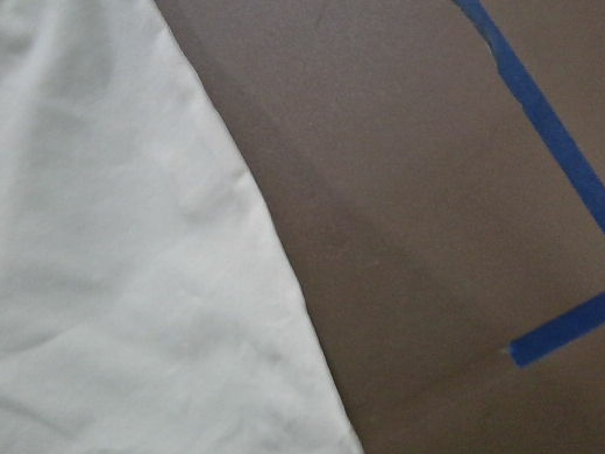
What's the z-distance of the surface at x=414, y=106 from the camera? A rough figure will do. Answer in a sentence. It's about 9 in away.
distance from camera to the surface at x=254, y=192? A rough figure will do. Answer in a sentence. It's 9 in away.
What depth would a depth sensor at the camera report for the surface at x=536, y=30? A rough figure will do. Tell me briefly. 9 in.
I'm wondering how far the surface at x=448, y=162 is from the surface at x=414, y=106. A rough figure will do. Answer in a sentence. I'd say 1 in.
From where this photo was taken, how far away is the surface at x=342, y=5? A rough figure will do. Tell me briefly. About 9 in from the camera.
